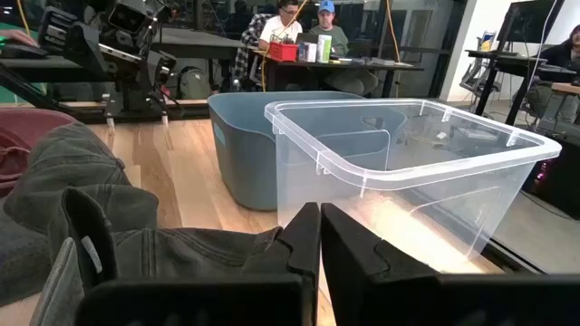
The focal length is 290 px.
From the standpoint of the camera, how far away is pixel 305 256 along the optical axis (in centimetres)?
6.5

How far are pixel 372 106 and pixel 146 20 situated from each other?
0.384 metres

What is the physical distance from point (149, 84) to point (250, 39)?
3.133 m

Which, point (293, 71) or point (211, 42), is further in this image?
point (293, 71)

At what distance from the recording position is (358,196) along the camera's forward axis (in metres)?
0.200

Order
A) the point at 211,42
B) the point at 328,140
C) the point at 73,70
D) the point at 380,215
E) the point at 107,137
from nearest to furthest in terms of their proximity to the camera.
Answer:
1. the point at 380,215
2. the point at 328,140
3. the point at 107,137
4. the point at 73,70
5. the point at 211,42

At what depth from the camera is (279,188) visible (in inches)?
13.00

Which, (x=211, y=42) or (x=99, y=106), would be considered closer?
(x=99, y=106)

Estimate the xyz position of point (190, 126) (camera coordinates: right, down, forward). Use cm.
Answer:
(-23.8, -8.4, 66.4)

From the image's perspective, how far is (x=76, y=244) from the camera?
185 millimetres

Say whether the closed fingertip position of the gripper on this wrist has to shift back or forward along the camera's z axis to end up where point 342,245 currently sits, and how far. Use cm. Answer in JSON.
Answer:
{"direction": "back", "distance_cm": 3.5}

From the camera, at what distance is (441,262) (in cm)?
31.6

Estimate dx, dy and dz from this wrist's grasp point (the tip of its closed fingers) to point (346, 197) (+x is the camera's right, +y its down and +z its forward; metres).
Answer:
(0.026, 0.006, 0.101)

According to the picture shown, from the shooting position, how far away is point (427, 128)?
407mm

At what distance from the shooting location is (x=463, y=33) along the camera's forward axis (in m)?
4.331

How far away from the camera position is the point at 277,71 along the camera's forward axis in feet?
9.069

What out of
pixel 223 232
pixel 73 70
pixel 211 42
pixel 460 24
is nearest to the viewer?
pixel 223 232

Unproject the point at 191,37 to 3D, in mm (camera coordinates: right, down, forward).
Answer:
(-430, -520, 1204)

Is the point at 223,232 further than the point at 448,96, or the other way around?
the point at 448,96

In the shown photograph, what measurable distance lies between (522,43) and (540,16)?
9.48 inches

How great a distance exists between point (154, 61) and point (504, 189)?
51.4 centimetres

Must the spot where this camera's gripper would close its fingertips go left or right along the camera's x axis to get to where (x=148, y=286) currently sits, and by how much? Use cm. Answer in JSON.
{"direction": "left", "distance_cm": 2.8}

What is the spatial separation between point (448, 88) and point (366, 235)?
5.337m

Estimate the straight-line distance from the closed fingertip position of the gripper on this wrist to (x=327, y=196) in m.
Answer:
0.125

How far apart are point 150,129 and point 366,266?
2.151 feet

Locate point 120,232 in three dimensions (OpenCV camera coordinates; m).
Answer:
(-0.176, 0.069, 0.293)

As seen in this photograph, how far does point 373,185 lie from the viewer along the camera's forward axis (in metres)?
0.181
